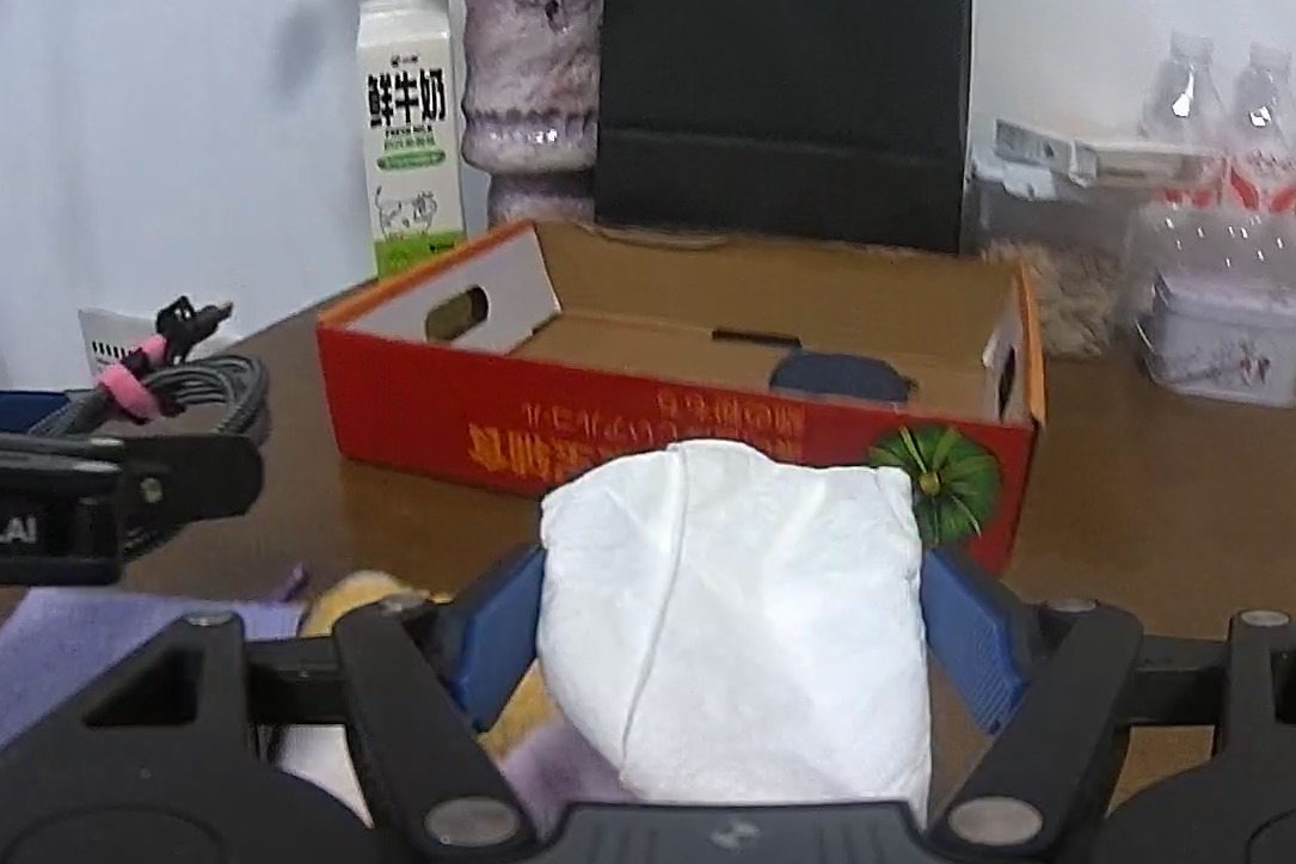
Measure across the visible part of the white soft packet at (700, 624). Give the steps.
Real span: about 5.3 cm
Endpoints: (540, 621), (924, 629)
Span in pixels = sqrt((924 - 540)^2 + (629 - 621)^2) = 384 px
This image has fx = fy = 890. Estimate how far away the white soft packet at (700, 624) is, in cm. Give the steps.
Depth = focal length * real span / span in pixels = 890 * 5.3 / 384 = 12.3 cm
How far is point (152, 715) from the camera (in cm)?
6.9
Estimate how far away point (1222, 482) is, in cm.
40.6
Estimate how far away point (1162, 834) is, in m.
0.051
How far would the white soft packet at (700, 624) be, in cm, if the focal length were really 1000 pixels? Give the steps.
Depth = focal length * real span / span in pixels = 1000 * 5.3 / 384 = 13.8 cm
